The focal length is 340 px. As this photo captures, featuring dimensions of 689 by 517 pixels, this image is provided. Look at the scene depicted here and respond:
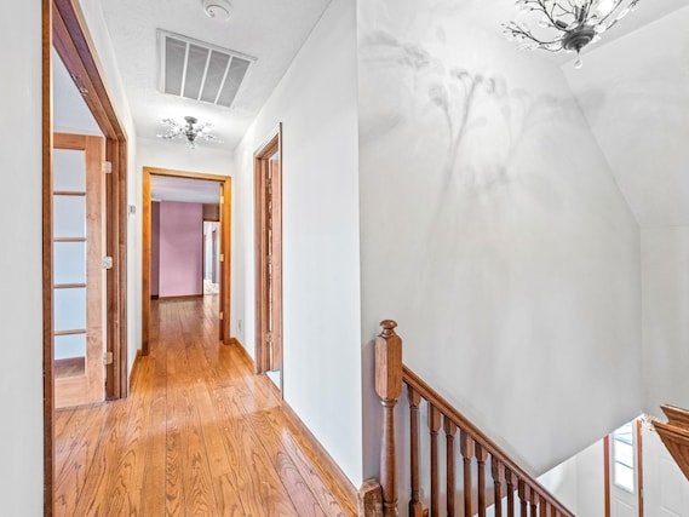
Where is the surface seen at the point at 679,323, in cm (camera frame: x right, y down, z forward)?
(274, 53, 280)

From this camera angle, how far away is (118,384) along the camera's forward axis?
263 centimetres

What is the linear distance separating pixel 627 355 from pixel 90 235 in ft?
14.5

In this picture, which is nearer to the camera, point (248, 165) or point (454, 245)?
point (454, 245)

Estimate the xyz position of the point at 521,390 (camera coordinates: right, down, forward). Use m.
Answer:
(1.13, 0.85, 2.19)

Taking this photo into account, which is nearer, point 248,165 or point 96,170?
point 96,170

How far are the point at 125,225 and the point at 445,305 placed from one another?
251cm

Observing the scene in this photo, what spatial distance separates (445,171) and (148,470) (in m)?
2.29

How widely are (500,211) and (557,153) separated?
31.0 inches

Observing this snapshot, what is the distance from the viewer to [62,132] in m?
2.46

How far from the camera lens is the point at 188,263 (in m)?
8.18

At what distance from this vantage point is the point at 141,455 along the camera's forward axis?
1.93 m

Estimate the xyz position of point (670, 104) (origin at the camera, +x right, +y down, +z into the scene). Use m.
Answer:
(2.13, -1.01, 2.24)

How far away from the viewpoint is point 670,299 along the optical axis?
2.83 metres

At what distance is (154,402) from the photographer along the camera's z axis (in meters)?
2.61

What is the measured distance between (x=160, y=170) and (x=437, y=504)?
3.95 m

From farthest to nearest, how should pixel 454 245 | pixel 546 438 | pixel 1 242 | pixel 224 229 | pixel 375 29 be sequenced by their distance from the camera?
pixel 224 229 > pixel 546 438 > pixel 454 245 > pixel 375 29 > pixel 1 242

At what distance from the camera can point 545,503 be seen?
2032 millimetres

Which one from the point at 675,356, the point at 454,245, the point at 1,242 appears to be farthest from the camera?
the point at 675,356

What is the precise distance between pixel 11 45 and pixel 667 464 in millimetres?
5897

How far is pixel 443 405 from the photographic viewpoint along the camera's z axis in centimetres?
164

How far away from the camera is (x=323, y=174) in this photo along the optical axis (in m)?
1.91

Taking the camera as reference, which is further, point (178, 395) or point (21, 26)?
point (178, 395)
